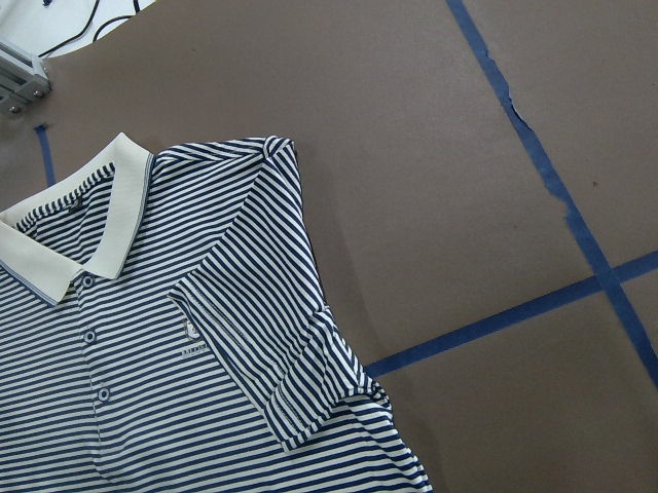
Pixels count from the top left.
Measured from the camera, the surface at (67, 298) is 0.426 meters away.
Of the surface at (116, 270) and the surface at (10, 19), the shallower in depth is the surface at (116, 270).
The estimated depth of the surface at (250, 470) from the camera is 0.342 meters.
